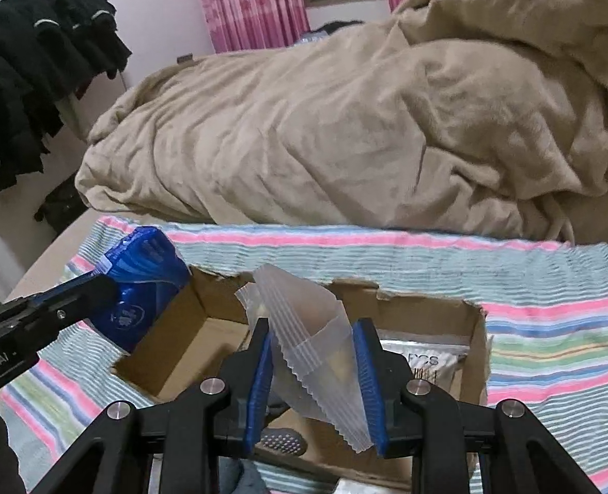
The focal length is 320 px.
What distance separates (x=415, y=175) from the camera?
302 mm

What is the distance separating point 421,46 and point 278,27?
2.461 metres

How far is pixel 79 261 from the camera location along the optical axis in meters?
0.397

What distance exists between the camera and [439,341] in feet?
0.690

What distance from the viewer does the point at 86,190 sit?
68.7 cm

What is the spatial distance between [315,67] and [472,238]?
1.212 feet

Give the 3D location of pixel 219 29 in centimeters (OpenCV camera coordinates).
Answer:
(-77.5, -195.1, 230.5)

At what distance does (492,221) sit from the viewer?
1.000 ft

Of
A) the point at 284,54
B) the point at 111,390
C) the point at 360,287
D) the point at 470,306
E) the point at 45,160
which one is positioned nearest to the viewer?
the point at 470,306

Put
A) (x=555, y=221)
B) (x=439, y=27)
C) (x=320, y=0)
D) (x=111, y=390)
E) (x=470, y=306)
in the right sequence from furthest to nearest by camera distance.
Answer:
(x=320, y=0), (x=439, y=27), (x=555, y=221), (x=111, y=390), (x=470, y=306)

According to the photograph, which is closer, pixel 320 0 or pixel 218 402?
pixel 218 402

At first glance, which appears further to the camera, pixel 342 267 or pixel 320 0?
pixel 320 0

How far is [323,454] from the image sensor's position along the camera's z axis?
19.0 centimetres

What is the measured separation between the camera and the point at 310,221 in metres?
0.385

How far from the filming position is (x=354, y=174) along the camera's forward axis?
0.332m

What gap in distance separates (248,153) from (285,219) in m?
0.104

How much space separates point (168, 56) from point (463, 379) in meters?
2.704

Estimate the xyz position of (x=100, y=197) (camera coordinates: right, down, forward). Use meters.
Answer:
(-0.496, -0.119, 0.654)

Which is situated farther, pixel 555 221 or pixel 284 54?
pixel 284 54

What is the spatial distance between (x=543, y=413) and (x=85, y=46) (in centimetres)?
193.0

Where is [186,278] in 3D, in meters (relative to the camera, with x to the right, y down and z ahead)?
(-0.076, 0.020, 0.194)

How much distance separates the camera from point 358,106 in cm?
31.8

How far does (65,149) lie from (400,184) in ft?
6.158
